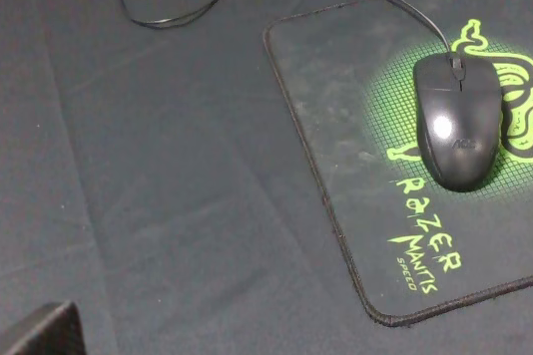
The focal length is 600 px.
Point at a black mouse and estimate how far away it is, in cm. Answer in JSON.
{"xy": [458, 91], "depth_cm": 40.4}
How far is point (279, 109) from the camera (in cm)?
45.1
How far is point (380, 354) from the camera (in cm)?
35.1
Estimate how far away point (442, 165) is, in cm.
39.2
